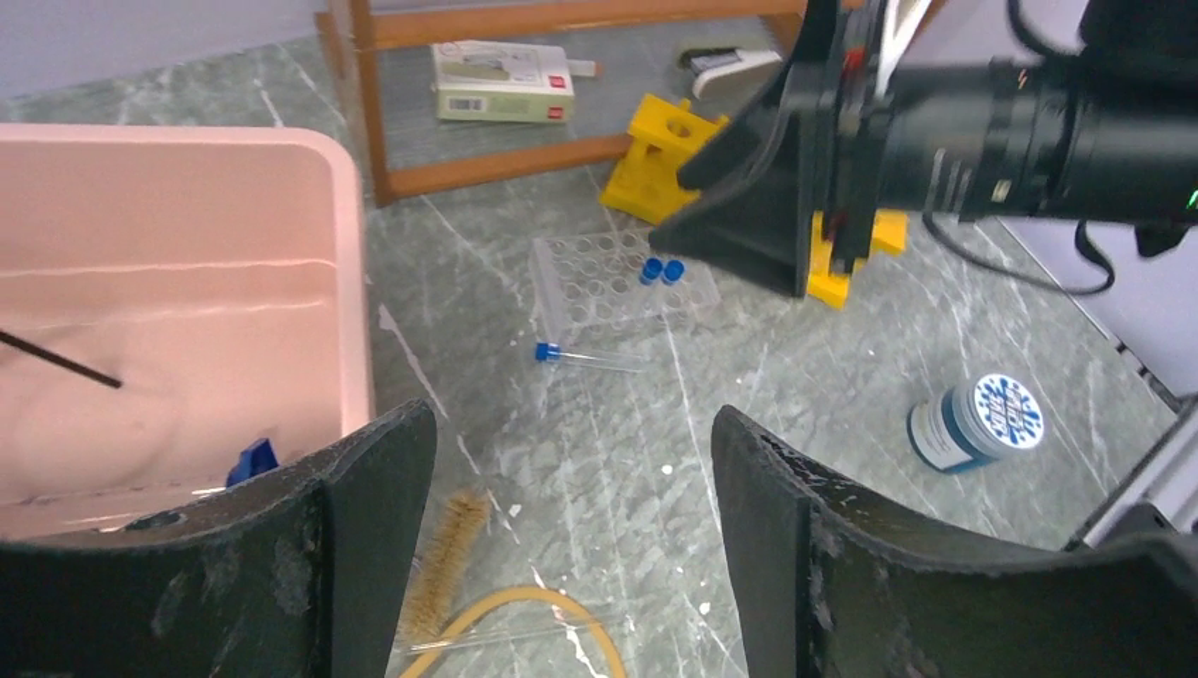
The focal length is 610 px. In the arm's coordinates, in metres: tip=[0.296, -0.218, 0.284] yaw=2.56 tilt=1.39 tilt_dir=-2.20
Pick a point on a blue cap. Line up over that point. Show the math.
Blue cap: at (650, 271)
Where the gripper would land: (489, 570)
Gap right in the image ≈ 0.083 m
Gap up in the image ≈ 0.178 m
Image right, in the arm's axes = (cos(yaw), sin(yaw)) = (cos(2.56), sin(2.56)) = (-0.836, 0.549)
Image up, in the arm's axes = (-sin(yaw), cos(yaw)) = (-0.549, -0.836)
Move = gap right · image right + gap up · image up = 0.083 · (-0.836, 0.549) + 0.178 · (-0.549, -0.836) = (-0.167, -0.103) m
Goal = tip + move = (0.296, -0.218) + (-0.167, -0.103) = (0.129, -0.321) m
Distance to move = √((-0.167)² + (-0.103)²) = 0.196 m
Lined up before moving (within 0.02 m)? 0.196 ≥ 0.02, so no
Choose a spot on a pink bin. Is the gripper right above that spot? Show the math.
Pink bin: at (181, 229)
Where the gripper would land: (489, 570)
Gap right in the image ≈ -0.200 m
Gap up in the image ≈ 0.168 m
Image right, in the arm's axes = (cos(yaw), sin(yaw)) = (cos(2.56), sin(2.56)) = (-0.836, 0.549)
Image up, in the arm's axes = (-sin(yaw), cos(yaw)) = (-0.549, -0.836)
Move = gap right · image right + gap up · image up = -0.200 · (-0.836, 0.549) + 0.168 · (-0.549, -0.836) = (0.075, -0.250) m
Goal = tip + move = (0.296, -0.218) + (0.075, -0.250) = (0.371, -0.468) m
Distance to move = √(0.075² + (-0.250)²) = 0.261 m
Lined up (within 0.02 m)? 0.261 ≥ 0.02, so no
